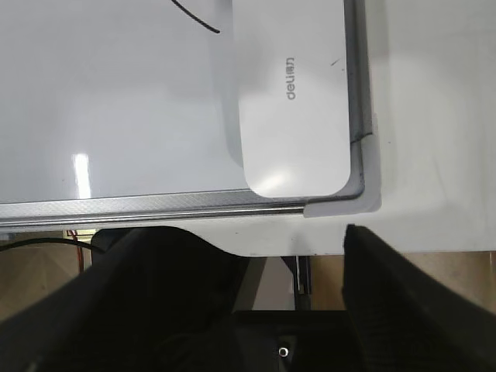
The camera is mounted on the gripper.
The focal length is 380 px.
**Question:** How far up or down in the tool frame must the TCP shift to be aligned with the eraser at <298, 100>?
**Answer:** The gripper should go 2.3 cm up.

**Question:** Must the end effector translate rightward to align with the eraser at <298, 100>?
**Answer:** Yes.

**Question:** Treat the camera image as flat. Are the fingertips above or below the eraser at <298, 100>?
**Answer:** In the camera image, the fingertips are below the eraser at <298, 100>.

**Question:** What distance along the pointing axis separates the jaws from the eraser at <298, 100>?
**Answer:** Roughly 10.3 cm ahead of the tips.

